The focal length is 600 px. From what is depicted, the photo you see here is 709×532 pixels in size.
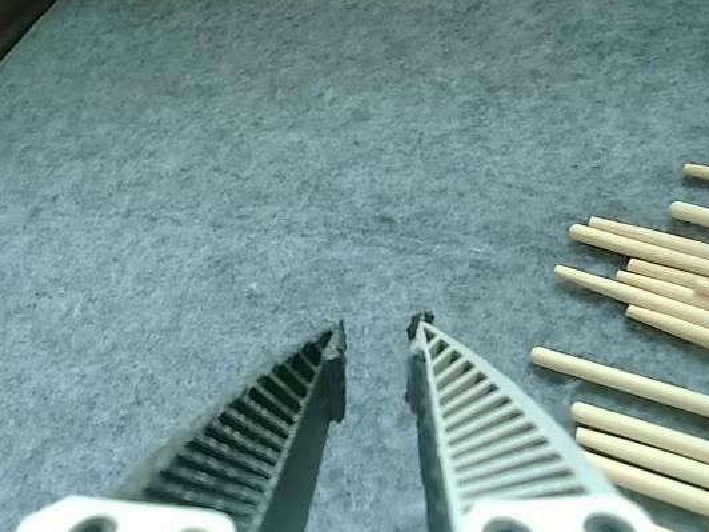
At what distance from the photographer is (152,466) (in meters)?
0.09

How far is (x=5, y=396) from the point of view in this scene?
10.17 inches

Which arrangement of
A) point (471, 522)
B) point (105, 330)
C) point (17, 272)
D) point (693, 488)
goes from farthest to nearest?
point (17, 272), point (105, 330), point (693, 488), point (471, 522)

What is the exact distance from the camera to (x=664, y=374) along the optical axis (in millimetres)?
176

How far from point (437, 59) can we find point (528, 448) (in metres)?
0.23

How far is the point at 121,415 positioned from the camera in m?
0.23

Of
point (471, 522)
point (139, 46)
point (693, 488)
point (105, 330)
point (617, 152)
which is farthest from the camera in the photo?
point (139, 46)

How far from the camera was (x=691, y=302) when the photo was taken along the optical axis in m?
0.18

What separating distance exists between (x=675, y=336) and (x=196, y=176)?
0.22 metres

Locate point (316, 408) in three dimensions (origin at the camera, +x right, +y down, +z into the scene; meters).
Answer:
(-0.007, 0.027, 0.116)

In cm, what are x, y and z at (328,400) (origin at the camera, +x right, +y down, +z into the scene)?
(-0.5, 2.8, 12.6)

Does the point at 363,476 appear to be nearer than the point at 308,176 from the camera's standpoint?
Yes

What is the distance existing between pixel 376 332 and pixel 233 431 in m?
0.12

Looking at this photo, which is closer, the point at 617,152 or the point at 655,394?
the point at 655,394

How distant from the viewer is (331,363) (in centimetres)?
12.4

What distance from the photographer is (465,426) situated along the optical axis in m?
0.10

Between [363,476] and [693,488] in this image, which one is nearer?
[693,488]

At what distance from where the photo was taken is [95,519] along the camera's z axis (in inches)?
2.95

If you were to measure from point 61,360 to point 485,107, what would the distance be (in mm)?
210

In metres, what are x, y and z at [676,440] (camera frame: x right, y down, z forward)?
(0.086, 0.046, 0.162)

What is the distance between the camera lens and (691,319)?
17.7 cm

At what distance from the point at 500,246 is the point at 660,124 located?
0.250 feet

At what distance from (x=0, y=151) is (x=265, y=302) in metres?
0.24
